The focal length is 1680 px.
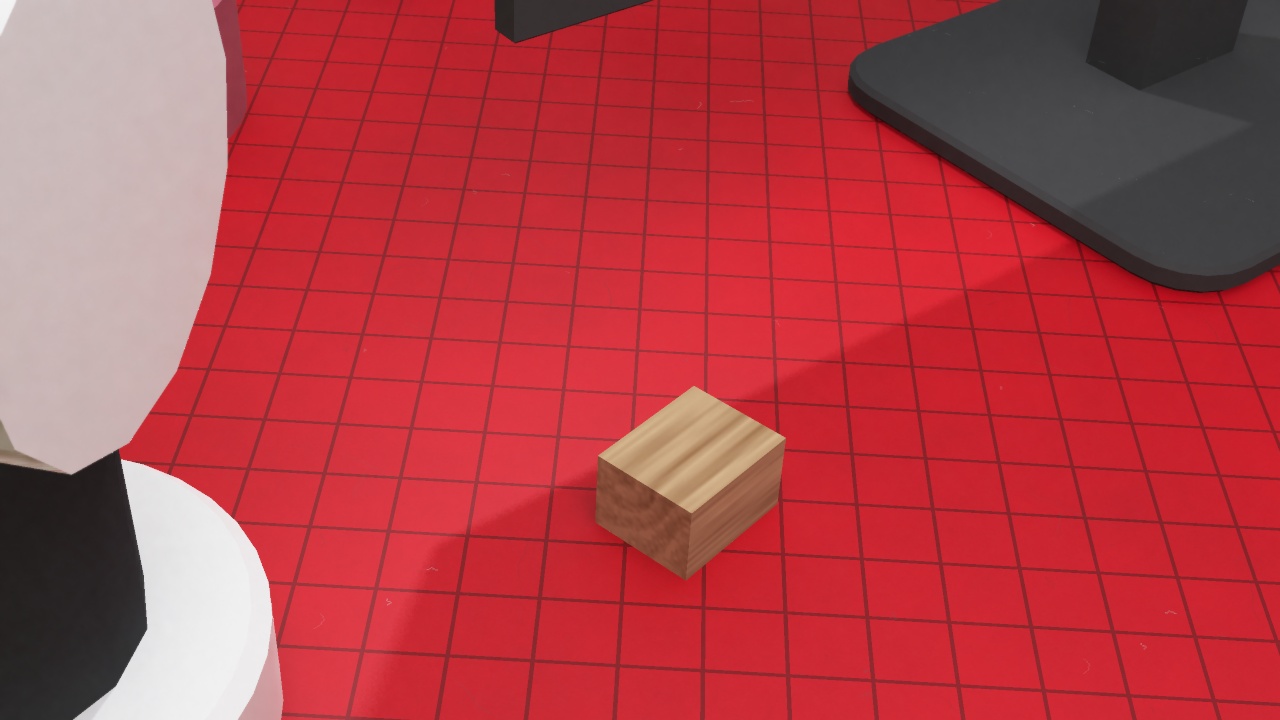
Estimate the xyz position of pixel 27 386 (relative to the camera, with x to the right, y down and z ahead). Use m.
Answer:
(-0.091, 0.004, 0.249)

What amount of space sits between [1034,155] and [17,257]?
1.298ft

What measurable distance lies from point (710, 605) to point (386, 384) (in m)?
0.119

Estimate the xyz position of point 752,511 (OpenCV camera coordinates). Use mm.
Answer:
(29, 39, 428)

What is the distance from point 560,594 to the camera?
0.410 m

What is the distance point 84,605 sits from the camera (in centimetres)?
31.9

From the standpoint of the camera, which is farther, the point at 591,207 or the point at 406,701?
the point at 591,207

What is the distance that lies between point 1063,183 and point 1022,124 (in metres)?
0.038

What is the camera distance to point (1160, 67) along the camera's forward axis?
60.3 centimetres

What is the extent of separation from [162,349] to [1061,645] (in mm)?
226

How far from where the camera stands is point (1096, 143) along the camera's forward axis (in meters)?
0.572

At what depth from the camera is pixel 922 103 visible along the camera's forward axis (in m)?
0.588

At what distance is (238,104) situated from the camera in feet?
1.872

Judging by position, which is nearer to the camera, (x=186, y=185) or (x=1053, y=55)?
(x=186, y=185)

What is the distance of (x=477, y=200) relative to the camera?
54.5cm

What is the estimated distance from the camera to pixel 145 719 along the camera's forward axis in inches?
13.02
